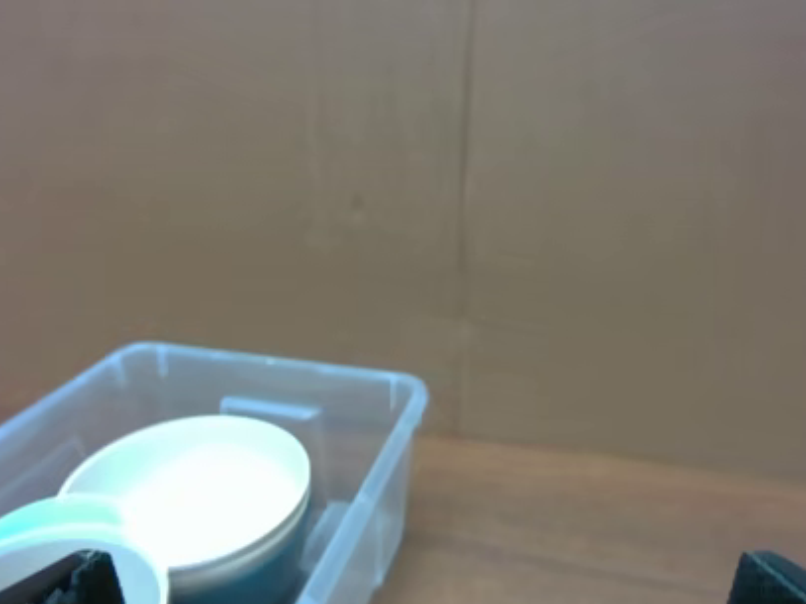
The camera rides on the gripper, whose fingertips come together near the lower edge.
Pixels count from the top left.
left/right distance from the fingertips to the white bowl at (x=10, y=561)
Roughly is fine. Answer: left 15 centimeters
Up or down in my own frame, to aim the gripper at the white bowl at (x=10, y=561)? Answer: down
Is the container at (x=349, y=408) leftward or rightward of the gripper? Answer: left
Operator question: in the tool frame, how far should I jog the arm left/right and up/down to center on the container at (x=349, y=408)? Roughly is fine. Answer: left 6 centimeters; down 19 centimeters
